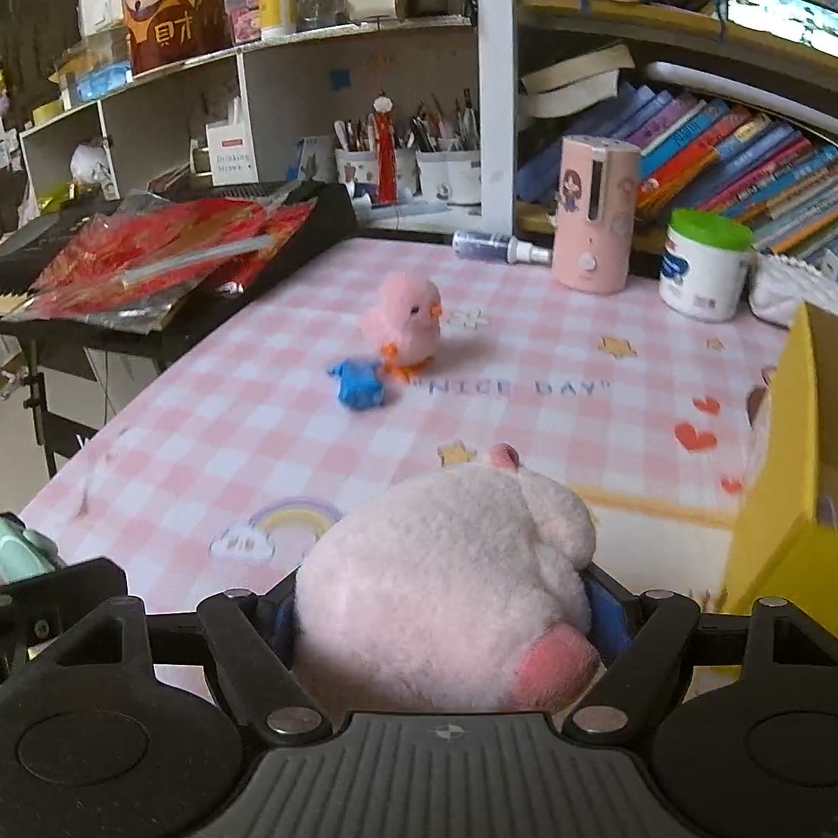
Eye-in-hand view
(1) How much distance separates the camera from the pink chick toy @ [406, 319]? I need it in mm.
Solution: 378 mm
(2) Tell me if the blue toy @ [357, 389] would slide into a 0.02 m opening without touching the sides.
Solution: No
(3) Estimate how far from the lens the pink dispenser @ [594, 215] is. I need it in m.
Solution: 0.477 m
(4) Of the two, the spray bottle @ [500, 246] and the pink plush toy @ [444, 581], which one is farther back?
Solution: The spray bottle
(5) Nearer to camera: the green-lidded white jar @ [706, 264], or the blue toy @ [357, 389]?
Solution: The blue toy
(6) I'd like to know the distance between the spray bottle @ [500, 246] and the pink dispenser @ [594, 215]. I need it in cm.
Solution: 13.8 cm
